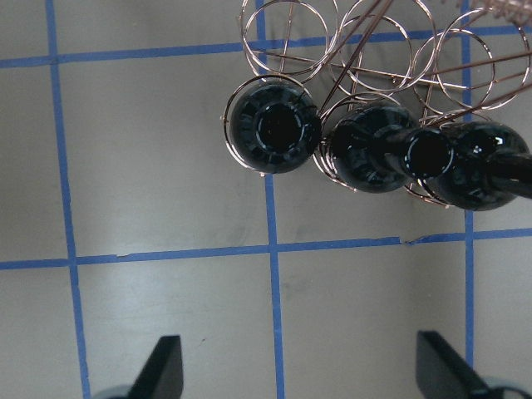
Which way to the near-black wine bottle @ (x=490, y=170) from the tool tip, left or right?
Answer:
right
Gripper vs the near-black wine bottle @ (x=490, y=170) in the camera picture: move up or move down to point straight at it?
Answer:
up
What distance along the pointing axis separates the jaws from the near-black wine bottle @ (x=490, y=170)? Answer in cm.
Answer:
11.1
